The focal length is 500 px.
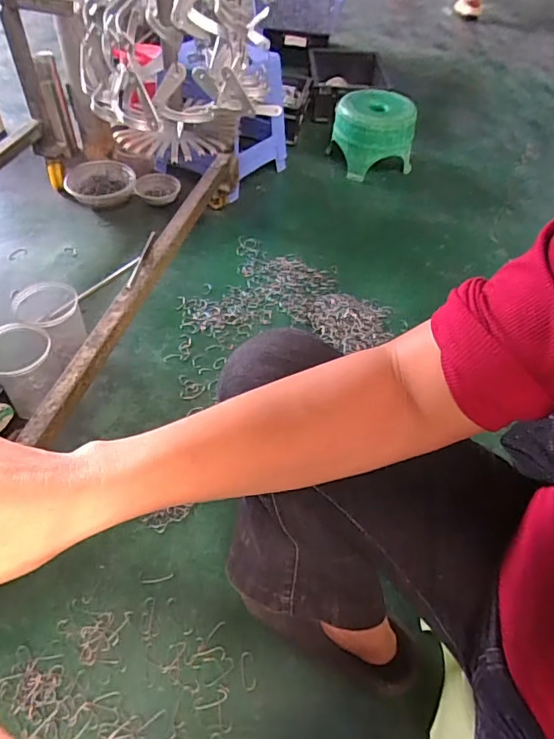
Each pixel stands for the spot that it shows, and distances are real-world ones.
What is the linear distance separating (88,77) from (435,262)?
0.806m

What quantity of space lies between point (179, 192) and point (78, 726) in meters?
1.099

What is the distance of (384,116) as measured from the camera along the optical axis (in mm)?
1371

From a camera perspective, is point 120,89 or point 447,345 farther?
point 120,89

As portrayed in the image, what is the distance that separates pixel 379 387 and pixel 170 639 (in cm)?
51.2

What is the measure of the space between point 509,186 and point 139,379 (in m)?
1.215

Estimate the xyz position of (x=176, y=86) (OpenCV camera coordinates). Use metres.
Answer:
(-0.140, -0.392, 0.691)

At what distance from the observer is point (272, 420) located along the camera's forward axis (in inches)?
11.46

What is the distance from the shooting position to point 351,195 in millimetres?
1385

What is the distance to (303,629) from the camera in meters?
0.620

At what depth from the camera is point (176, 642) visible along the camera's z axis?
0.641m

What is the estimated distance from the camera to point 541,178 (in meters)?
1.542

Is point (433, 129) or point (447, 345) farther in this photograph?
point (433, 129)

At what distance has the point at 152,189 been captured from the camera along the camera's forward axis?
50.55 inches

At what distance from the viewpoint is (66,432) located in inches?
33.37

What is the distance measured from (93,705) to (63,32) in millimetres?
1256

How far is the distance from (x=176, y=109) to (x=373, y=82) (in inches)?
57.09

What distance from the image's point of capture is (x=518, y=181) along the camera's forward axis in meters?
1.497

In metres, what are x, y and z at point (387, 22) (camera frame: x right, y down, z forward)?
(0.515, -1.613, 2.320)

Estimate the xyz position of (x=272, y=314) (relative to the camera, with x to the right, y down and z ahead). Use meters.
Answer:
(-0.009, -0.116, 1.044)

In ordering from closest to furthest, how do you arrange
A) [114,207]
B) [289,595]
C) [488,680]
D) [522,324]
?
1. [522,324]
2. [488,680]
3. [289,595]
4. [114,207]

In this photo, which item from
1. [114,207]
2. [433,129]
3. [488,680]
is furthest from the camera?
[433,129]

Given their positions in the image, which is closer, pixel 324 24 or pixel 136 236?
pixel 136 236
